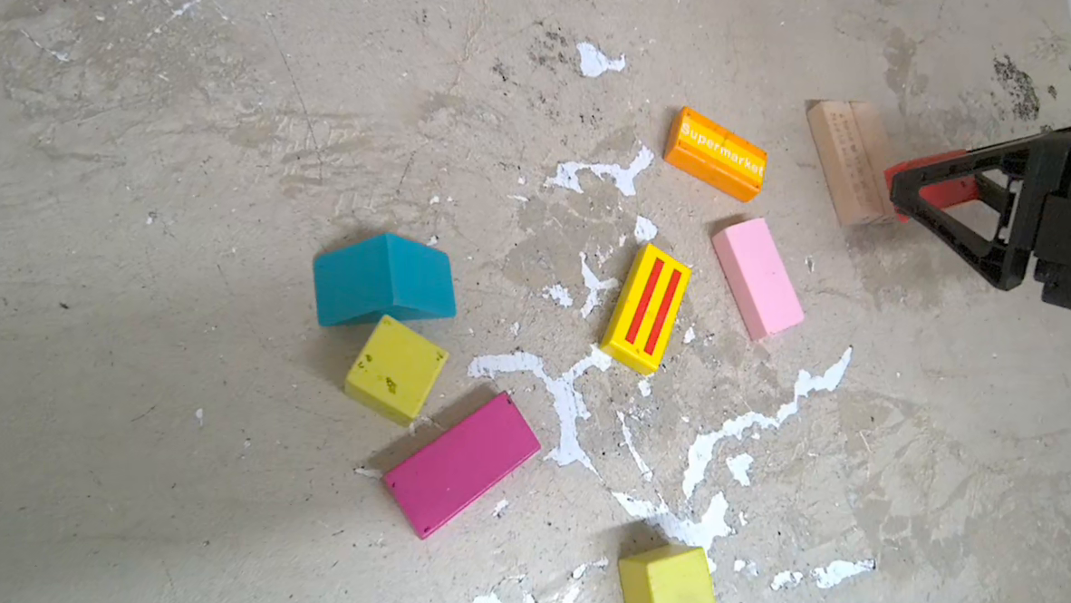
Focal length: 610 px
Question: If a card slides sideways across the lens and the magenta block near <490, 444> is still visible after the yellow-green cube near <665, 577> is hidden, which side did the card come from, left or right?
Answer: right

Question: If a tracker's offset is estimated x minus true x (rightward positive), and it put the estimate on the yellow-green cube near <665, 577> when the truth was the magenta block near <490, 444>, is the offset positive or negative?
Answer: positive

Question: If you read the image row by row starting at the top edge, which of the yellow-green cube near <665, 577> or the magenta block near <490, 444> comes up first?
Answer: the magenta block

